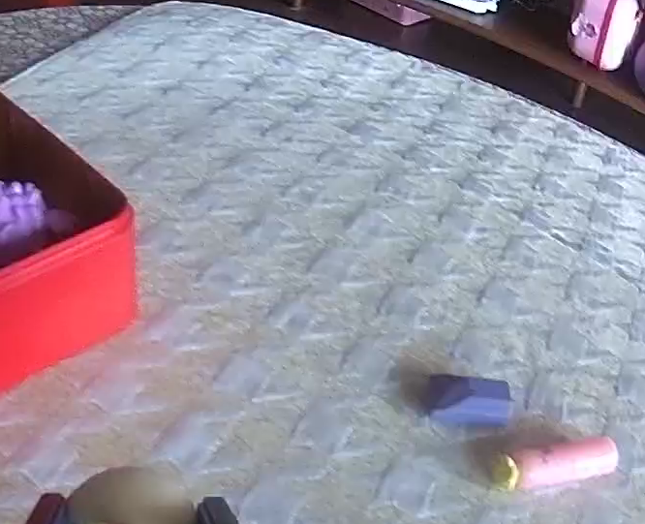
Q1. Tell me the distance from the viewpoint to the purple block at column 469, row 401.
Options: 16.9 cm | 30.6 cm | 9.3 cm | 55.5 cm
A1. 30.6 cm

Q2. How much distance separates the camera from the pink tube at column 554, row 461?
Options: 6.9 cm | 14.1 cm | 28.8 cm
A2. 28.8 cm

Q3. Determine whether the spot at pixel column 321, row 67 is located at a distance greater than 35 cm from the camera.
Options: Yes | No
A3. Yes

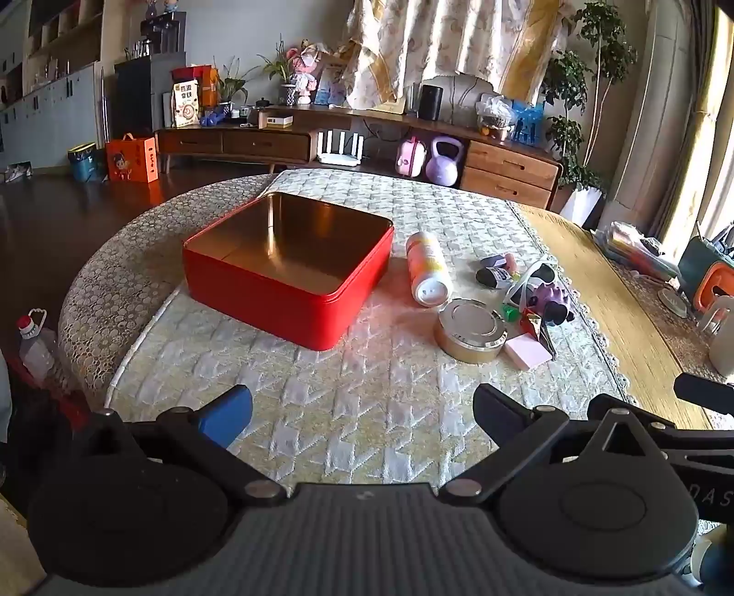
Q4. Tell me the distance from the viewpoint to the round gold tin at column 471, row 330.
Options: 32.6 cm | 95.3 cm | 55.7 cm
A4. 32.6 cm

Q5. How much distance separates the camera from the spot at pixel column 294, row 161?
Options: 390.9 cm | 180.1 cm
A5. 180.1 cm

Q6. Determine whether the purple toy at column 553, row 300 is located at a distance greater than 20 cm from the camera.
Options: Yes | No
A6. Yes

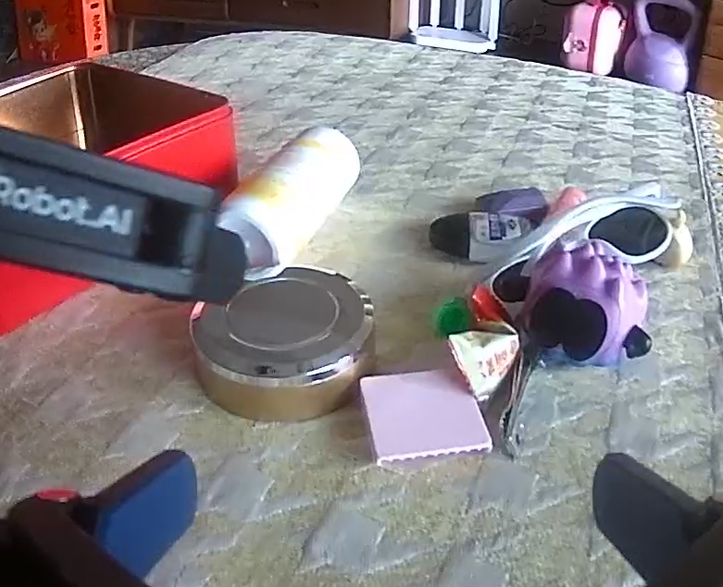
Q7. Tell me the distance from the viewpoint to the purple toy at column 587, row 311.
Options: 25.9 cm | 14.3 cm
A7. 25.9 cm

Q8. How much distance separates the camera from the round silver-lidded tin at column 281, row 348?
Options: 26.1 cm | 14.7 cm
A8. 26.1 cm

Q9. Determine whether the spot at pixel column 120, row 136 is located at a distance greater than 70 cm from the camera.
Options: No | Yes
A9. No

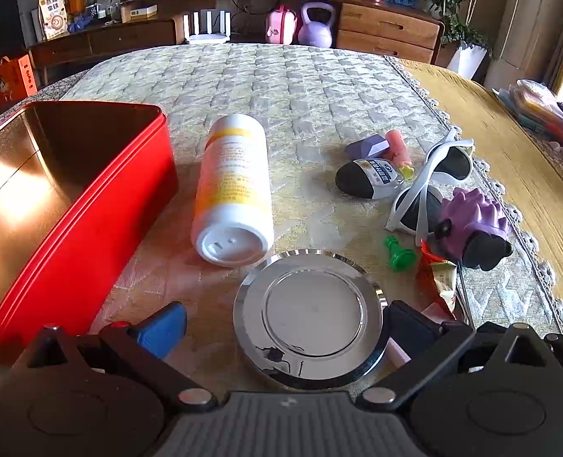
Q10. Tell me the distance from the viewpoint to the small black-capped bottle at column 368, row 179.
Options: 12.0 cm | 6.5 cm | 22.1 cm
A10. 22.1 cm

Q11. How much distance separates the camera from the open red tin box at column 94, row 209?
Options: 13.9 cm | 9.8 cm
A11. 13.9 cm

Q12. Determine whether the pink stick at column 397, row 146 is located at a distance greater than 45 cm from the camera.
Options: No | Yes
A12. No

